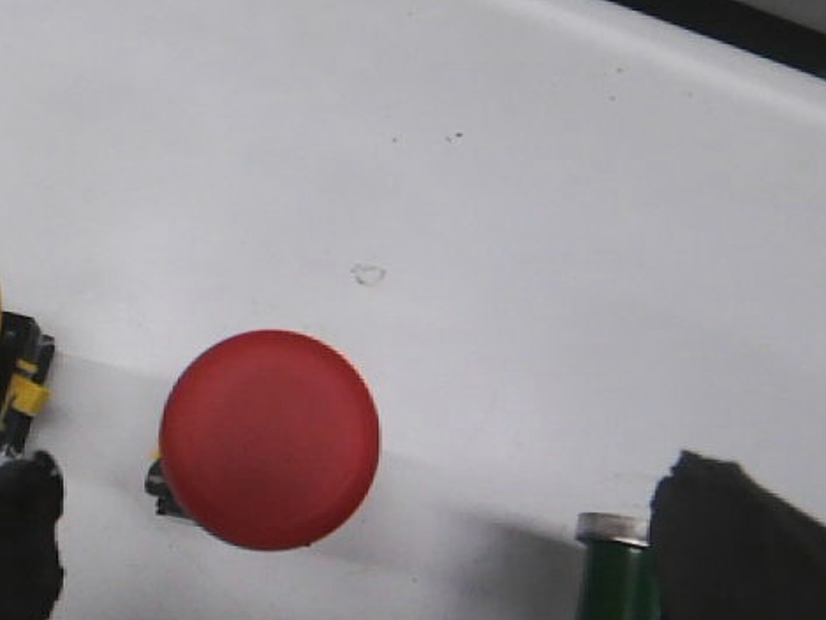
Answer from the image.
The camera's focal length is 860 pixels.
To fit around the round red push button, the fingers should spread 3.9 centimeters.
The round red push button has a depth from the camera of 14.9 centimeters.
